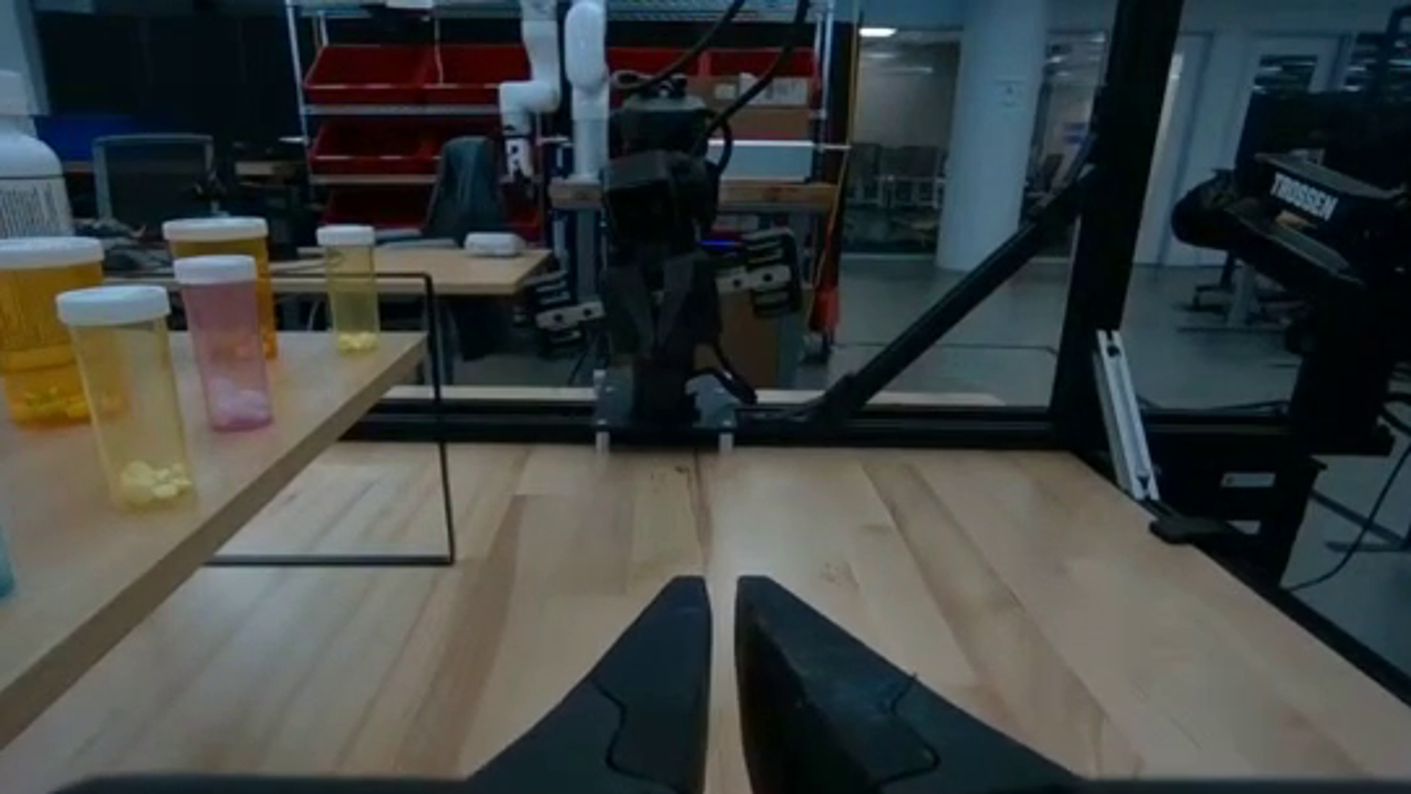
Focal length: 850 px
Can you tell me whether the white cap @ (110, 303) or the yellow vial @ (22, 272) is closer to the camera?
white cap
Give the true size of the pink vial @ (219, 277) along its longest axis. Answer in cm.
6.4
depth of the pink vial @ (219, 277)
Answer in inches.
11.7
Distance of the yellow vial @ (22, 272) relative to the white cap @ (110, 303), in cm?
10.7
